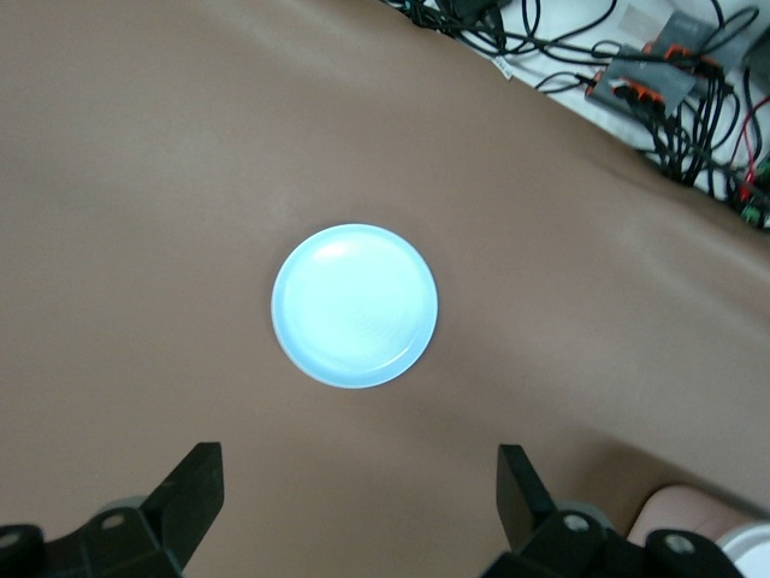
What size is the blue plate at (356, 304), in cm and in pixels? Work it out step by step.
Real size ≈ 18.8 cm
Edges: (271, 306), (438, 306)
Apparent size = 438 − 271 = 167 px
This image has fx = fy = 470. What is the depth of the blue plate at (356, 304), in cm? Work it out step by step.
Distance from the camera = focal length × real size ÷ apparent size = 470 × 18.8 ÷ 167 = 52.9 cm
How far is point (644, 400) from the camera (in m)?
0.57
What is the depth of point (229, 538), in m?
0.55
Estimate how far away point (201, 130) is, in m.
0.52
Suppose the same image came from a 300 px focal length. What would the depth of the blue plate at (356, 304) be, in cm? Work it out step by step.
Distance from the camera = focal length × real size ÷ apparent size = 300 × 18.8 ÷ 167 = 33.8 cm
